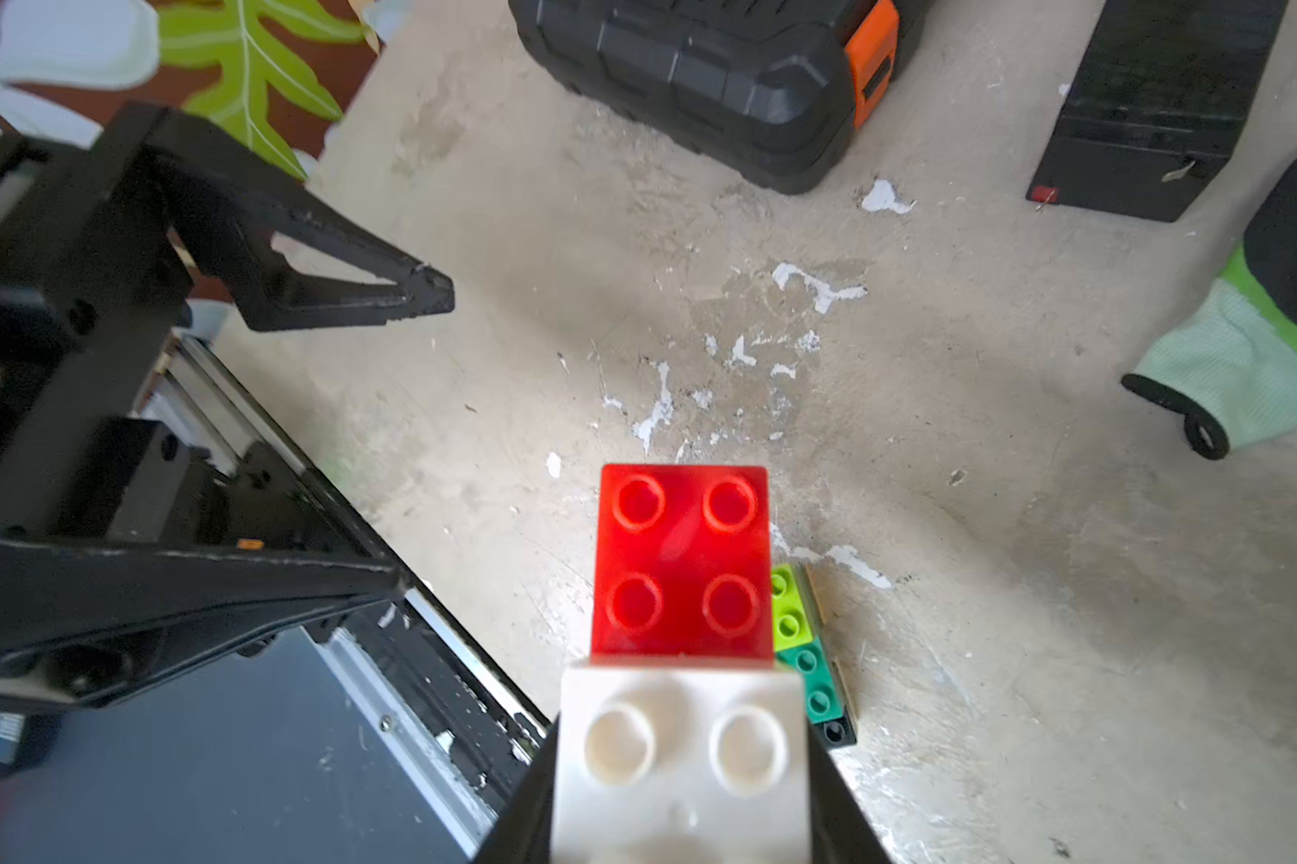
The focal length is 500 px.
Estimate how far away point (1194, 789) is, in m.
0.217
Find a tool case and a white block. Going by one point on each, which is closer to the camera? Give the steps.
Tool case: at (758, 79), depth ≈ 27.4 cm
White block: at (683, 760), depth ≈ 6.4 cm
Compare the depths: 6.4 < 27.4
Answer: white block
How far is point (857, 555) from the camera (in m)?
0.282
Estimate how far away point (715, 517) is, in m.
0.090
